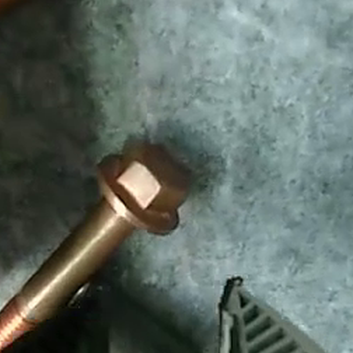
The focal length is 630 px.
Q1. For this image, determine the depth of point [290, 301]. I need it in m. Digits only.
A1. 0.15

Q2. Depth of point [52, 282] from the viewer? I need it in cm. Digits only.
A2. 14

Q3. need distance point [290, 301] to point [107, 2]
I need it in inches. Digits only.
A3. 3

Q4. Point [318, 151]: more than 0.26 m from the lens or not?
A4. No

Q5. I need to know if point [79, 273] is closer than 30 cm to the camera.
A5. Yes

